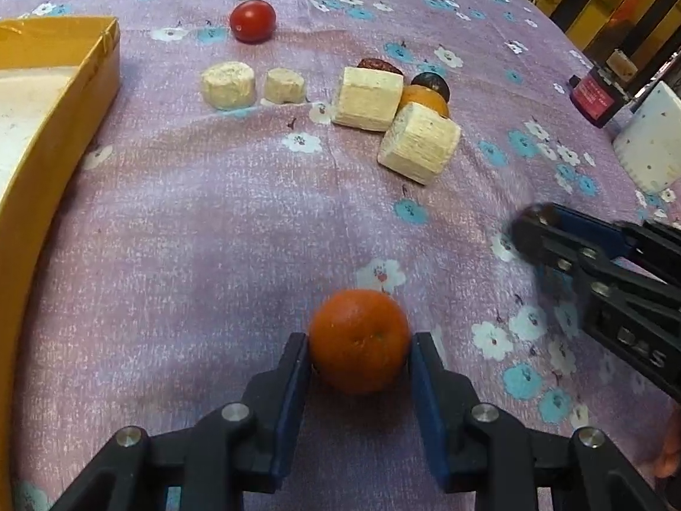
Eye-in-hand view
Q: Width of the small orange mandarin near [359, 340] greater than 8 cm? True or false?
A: false
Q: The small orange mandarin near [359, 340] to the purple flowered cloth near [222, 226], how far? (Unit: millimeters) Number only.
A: 75
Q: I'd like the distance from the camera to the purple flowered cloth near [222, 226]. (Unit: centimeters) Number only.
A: 14.1
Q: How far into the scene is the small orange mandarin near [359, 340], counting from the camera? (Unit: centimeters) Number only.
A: 10.6
